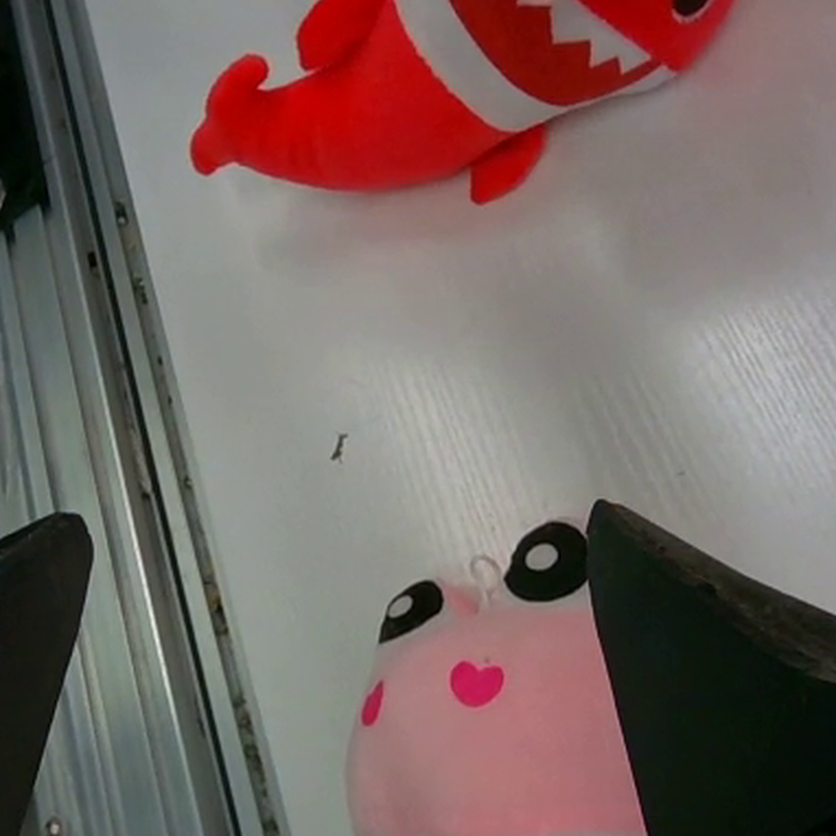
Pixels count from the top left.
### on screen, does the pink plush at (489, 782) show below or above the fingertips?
Below

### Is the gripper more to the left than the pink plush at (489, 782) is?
Yes

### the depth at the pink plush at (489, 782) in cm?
22.8

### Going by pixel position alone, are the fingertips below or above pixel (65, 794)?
Above

